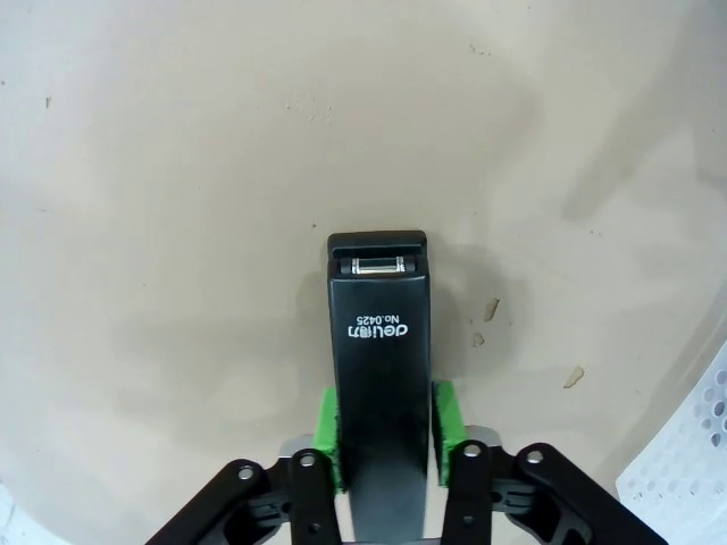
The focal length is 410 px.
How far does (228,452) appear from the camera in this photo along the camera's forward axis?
196mm

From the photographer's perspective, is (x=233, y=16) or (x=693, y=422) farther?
(x=693, y=422)

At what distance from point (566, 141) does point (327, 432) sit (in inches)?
4.88

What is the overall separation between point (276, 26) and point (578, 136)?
0.106 m

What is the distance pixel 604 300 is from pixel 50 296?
0.248 m

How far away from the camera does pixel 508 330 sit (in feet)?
0.519

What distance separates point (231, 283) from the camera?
0.148 meters

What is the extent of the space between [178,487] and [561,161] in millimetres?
265

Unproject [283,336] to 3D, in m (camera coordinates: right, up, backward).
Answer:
(-0.035, -0.017, -0.160)

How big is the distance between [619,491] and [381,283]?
0.219 meters

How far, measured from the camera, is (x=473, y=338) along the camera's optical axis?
0.160m

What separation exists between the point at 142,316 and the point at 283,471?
0.097 metres

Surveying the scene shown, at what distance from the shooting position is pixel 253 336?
160 millimetres

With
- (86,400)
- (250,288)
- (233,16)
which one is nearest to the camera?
(233,16)

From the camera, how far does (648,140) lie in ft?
0.393

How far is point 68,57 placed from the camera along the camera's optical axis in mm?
103

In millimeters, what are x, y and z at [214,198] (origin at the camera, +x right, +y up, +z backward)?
(-55, 33, -132)

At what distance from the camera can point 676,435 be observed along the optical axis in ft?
0.579

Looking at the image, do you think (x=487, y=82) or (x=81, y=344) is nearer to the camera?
(x=487, y=82)

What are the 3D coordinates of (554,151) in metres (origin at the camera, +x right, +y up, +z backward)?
(0.062, 0.048, -0.124)

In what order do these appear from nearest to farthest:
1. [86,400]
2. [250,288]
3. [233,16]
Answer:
1. [233,16]
2. [250,288]
3. [86,400]

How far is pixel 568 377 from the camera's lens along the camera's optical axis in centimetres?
17.0

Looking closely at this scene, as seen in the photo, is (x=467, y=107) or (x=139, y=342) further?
(x=139, y=342)
